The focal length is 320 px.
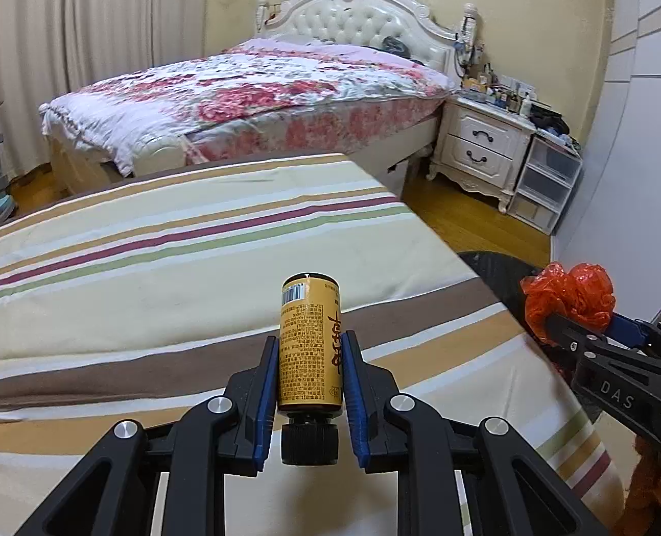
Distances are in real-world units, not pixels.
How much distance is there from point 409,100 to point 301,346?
4.285 ft

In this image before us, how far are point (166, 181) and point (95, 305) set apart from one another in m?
0.185

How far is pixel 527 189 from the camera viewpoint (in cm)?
149.8

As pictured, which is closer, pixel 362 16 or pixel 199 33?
pixel 362 16

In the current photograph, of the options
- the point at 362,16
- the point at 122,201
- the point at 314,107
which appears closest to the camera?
the point at 122,201

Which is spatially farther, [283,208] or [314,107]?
[314,107]

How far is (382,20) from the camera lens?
163.5 cm

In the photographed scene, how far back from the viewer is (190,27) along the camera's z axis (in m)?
2.091

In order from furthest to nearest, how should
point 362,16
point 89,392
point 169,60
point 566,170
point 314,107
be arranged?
point 169,60, point 362,16, point 566,170, point 314,107, point 89,392

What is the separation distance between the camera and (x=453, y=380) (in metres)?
0.167

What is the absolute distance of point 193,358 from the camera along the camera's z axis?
6.36 inches

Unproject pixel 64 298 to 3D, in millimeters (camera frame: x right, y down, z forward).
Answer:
(-203, 24, 176)

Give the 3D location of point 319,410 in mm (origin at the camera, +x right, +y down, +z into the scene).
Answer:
(-3, 47, 95)

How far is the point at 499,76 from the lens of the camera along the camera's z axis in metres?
1.508

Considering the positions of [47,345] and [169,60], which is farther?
[169,60]

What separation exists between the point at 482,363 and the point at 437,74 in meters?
1.676

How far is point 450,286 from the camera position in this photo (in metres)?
0.224

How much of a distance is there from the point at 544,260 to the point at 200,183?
160.9 centimetres

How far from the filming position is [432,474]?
0.052 metres

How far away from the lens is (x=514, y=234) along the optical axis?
1474 millimetres

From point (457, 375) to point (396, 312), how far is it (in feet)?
0.191

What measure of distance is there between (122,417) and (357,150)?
100.5 cm

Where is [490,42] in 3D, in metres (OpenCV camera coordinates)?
(1.050, -1.426, 1.409)
